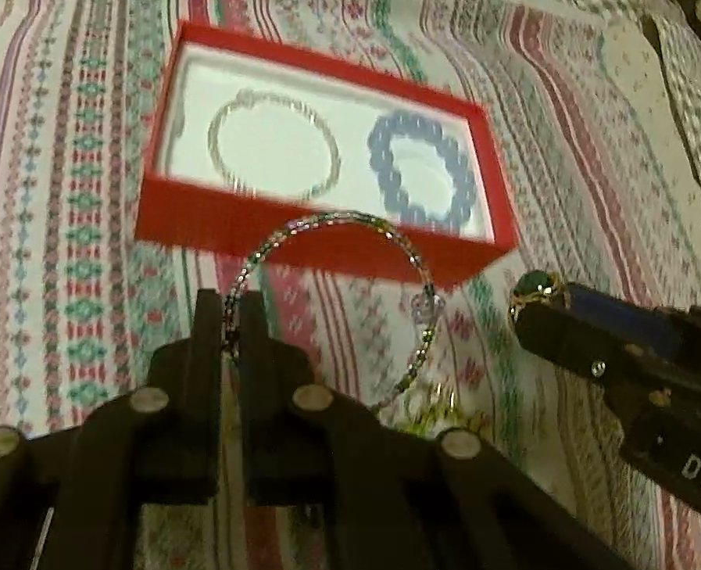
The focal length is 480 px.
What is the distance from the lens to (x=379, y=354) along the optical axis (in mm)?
239

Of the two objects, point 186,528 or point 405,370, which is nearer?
point 186,528

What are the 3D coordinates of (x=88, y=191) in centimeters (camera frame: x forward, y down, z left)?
(19.6, -4.1, 12.0)

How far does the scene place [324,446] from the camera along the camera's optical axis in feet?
0.261

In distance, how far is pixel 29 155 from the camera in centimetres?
18.6

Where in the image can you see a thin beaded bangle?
[337,226]

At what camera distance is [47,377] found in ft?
0.539

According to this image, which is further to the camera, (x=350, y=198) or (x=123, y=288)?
(x=350, y=198)

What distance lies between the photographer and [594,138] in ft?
1.330

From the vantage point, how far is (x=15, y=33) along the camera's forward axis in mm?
199

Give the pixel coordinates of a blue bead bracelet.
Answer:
[420,172]

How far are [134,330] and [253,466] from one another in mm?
136

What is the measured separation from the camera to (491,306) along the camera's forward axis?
0.284m

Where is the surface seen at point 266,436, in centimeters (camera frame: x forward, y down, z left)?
(8.0, 2.7, 1.3)

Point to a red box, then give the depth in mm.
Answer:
(309, 252), 222 mm

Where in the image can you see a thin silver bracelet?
(275, 143)

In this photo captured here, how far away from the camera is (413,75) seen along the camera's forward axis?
12.54 inches

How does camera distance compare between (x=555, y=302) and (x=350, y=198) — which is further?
(x=350, y=198)

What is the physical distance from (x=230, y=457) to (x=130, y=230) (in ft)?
0.367

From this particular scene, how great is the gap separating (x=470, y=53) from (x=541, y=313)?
0.288 meters

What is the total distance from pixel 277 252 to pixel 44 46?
175 millimetres
